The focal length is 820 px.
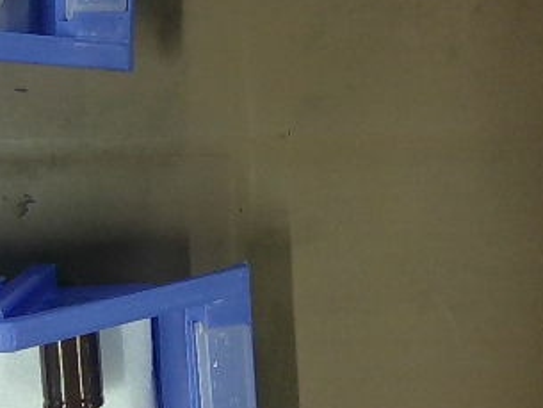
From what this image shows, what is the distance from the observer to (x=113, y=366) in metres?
0.421

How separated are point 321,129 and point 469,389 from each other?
6.41 inches

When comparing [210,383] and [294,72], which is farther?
[294,72]

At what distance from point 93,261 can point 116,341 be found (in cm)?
4.7

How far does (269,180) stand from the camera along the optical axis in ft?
1.445

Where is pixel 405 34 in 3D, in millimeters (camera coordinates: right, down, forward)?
(69, -88, 437)

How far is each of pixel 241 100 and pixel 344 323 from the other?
0.132m

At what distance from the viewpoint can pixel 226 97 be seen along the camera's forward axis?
434mm

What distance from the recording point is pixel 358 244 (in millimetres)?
447

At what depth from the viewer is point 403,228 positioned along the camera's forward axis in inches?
17.62

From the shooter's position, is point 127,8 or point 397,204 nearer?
point 127,8

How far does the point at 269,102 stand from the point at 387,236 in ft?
0.311

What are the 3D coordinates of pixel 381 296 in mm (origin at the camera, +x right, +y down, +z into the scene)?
(59, 50, 451)

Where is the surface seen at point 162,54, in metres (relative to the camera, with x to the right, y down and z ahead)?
(-0.057, -0.079, 0.429)

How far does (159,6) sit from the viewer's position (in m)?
0.427

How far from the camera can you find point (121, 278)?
440 millimetres

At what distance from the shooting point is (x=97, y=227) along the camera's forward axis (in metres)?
0.437

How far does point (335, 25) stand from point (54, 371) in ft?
0.745

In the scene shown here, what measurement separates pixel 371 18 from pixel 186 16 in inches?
3.79

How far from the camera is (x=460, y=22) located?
43.8 cm

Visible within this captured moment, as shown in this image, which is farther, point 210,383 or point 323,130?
point 323,130
